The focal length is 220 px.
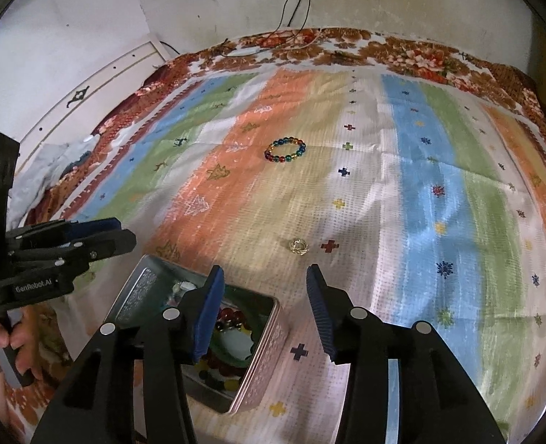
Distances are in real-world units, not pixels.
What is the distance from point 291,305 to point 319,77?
57.1 cm

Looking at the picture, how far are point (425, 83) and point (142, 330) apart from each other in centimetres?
76.2

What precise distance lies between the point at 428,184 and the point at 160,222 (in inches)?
15.20

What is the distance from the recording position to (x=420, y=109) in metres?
0.36

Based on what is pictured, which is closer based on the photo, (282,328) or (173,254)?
(282,328)

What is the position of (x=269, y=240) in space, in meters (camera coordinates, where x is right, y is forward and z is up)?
(-0.003, 0.253, -0.021)

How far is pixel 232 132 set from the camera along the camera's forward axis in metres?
0.41

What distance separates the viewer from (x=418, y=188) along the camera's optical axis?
0.829 feet

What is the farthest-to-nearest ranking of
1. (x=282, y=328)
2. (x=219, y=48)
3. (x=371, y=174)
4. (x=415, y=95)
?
(x=219, y=48), (x=415, y=95), (x=371, y=174), (x=282, y=328)

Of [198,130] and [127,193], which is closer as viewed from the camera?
[127,193]

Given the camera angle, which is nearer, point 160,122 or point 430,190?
point 430,190

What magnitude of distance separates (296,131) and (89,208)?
461 mm

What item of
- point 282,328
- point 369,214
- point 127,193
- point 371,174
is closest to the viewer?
point 282,328

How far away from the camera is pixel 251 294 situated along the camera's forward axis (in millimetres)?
149

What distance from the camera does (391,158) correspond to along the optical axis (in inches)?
11.43

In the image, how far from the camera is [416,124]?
330 millimetres

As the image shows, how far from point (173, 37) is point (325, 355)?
148.3 centimetres

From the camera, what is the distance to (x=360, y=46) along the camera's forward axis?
0.60 meters

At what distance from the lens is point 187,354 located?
62 millimetres

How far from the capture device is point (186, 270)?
173 millimetres

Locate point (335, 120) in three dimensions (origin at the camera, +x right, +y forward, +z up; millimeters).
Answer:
(114, 367, 184)

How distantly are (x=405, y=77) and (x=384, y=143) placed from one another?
1.307ft

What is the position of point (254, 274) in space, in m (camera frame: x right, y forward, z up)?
(-0.020, 0.230, -0.056)
